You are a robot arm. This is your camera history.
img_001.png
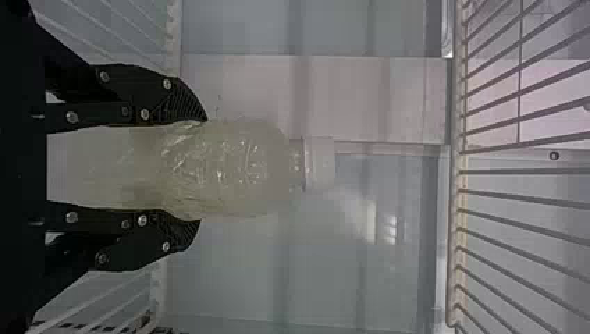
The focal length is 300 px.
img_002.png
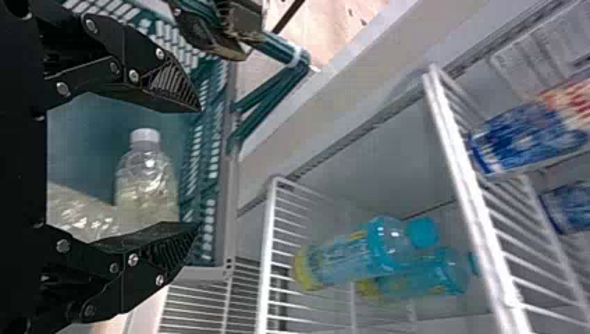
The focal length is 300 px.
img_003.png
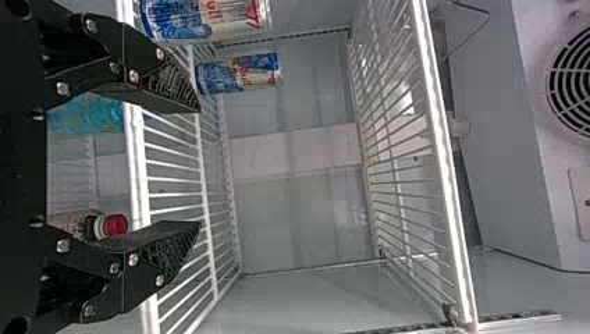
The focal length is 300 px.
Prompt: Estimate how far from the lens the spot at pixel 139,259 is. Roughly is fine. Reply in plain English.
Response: About 12 centimeters from the camera.

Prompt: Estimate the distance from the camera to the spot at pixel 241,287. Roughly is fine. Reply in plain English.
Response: About 52 centimeters.

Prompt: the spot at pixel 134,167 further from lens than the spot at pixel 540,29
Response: no

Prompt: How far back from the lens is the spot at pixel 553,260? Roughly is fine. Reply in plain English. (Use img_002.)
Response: 30 centimeters, roughly.

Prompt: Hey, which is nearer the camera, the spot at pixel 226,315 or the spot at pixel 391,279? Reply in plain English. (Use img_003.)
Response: The closer one is the spot at pixel 226,315.

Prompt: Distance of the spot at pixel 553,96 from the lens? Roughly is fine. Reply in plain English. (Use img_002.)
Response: The depth is 22 centimeters.

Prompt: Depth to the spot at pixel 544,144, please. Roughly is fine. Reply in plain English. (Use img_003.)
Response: Around 41 centimeters.

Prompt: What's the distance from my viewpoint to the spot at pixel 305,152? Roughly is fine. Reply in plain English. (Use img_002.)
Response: The depth is 44 centimeters.

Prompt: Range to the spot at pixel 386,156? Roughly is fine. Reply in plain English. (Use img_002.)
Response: The depth is 45 centimeters.

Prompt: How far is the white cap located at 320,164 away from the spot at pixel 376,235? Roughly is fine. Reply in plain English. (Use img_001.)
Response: About 17 centimeters, straight-line.

